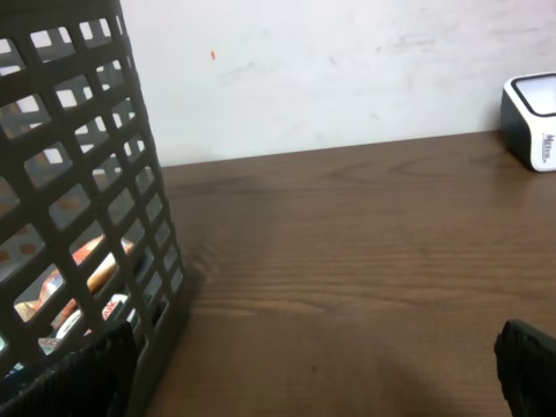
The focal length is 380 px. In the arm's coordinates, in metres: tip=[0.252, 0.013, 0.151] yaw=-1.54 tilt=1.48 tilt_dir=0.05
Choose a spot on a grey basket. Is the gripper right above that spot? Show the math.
Grey basket: at (35, 133)
Going straight down, the gripper lands: below the image
Offset right in the image ≈ -0.114 m
Offset up in the image ≈ 0.090 m
Image right, in the arm's axes = (cos(yaw), sin(yaw)) = (cos(-1.54), sin(-1.54)) = (0.031, -1.000)
Image up, in the arm's axes = (-sin(yaw), cos(yaw)) = (1.000, 0.031)
Move = offset right × image right + offset up × image up = -0.114 × (0.031, -1.000) + 0.090 × (1.000, 0.031) = (0.086, 0.117) m
New position = tip + move = (0.252, 0.013) + (0.086, 0.117) = (0.338, 0.130) m
Length of the move = √(0.086² + 0.117²) = 0.145 m
Lined up (within 0.02 m)? 0.145 ≥ 0.02, so no
